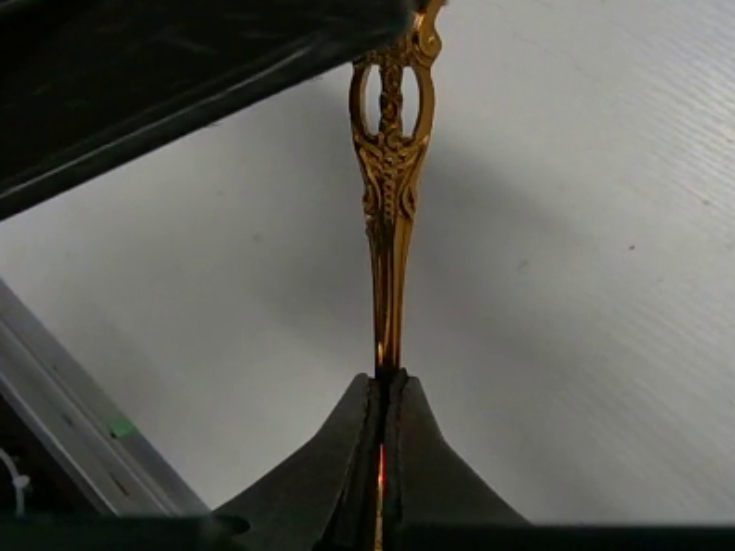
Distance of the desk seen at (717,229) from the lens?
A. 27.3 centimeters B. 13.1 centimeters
A
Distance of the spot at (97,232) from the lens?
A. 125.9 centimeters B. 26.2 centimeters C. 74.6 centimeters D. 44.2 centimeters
D
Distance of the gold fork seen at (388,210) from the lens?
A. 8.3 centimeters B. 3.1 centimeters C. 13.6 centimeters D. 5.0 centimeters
C
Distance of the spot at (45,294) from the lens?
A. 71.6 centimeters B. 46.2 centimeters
B
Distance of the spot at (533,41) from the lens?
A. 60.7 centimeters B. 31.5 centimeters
B
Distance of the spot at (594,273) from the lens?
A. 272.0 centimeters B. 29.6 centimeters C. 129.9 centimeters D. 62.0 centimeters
B
